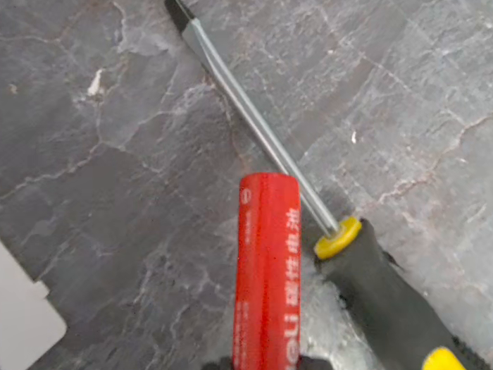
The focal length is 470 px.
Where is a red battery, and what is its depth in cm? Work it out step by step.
Position in the image: (266, 333)
Endpoints: (234, 310), (299, 312)
Size in pixels = sqrt((299 - 234)**2 + (312 - 310)**2) = 65 px
Actual size ~ 1.1 cm
Depth = focal length * actual size / size in pixels = 470 * 1.1 / 65 = 8.0 cm
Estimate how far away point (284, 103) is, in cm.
13.5
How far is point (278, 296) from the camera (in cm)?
8.2
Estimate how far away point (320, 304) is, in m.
0.13
